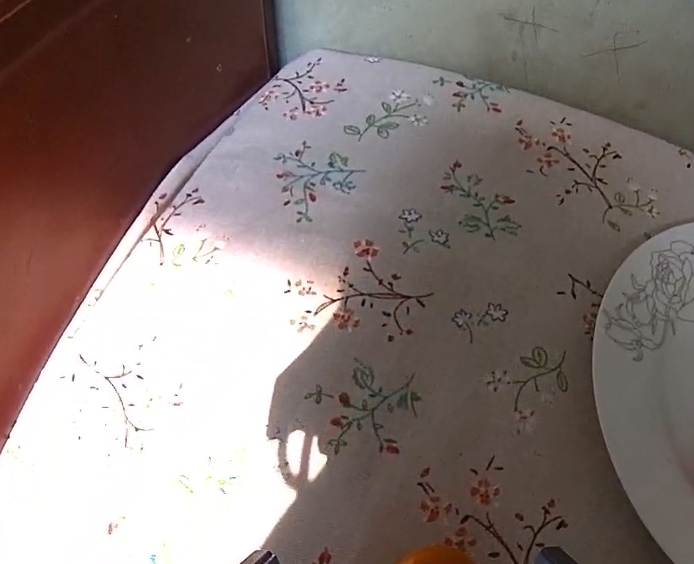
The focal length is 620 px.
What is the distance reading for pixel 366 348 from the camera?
25.3 cm

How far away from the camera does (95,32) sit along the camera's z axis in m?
0.23

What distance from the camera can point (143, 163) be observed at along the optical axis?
0.971 ft

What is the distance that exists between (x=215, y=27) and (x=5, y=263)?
0.17m

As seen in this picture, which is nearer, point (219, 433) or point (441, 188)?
point (219, 433)

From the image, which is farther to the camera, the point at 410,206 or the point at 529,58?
the point at 529,58

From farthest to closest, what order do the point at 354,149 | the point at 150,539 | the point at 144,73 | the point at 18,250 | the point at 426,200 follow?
the point at 354,149, the point at 426,200, the point at 144,73, the point at 18,250, the point at 150,539

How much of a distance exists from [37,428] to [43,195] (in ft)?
0.31

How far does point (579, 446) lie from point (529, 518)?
3.6cm

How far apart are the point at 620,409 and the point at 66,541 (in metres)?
0.22

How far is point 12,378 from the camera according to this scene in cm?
24.2

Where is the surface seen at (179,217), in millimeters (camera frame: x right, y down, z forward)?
(-81, -33, 296)

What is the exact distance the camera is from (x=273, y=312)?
26.5 cm

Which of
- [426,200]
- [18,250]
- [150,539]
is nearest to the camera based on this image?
[150,539]

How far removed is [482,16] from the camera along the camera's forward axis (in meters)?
0.33

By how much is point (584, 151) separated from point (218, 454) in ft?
0.79

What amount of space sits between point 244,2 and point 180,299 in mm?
177

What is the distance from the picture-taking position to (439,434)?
0.23 meters

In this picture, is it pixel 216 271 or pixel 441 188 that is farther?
pixel 441 188

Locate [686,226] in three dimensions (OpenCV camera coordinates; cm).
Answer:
(16.2, -3.4, 27.1)

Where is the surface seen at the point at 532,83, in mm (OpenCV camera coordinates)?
(104, -120, 344)

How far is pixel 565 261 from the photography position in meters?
0.28

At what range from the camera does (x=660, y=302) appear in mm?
249
